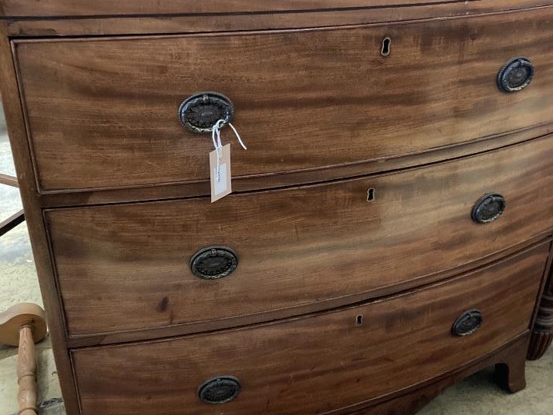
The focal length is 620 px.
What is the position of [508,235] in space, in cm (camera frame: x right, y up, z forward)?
(49, -6, 130)

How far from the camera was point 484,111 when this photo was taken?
1094 millimetres

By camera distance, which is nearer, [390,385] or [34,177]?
[34,177]

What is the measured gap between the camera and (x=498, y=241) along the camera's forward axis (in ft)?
4.25

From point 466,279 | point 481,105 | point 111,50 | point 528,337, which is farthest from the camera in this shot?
point 528,337

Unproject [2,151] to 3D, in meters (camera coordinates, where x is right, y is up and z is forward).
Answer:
(-1.20, 0.25, 2.71)

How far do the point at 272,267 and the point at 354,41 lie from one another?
402 millimetres

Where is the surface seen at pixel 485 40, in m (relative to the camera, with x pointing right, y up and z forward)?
(0.34, 0.27, 1.01)

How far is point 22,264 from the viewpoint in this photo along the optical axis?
2041 mm

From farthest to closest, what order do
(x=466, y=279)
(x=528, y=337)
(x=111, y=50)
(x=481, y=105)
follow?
1. (x=528, y=337)
2. (x=466, y=279)
3. (x=481, y=105)
4. (x=111, y=50)

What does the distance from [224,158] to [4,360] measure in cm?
114

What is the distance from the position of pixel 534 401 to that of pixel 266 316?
0.91 metres

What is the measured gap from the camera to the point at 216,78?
2.88ft

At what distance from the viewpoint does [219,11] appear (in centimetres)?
83

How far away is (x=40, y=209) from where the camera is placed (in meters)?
0.91

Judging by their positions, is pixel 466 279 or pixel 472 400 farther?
pixel 472 400

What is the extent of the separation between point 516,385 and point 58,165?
1.32 metres

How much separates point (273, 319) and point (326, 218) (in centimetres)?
22

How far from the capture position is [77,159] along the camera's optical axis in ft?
2.89

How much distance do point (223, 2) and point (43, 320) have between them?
3.97 ft

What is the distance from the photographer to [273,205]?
1016mm

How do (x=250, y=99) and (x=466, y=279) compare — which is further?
(x=466, y=279)

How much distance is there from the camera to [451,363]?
141 centimetres
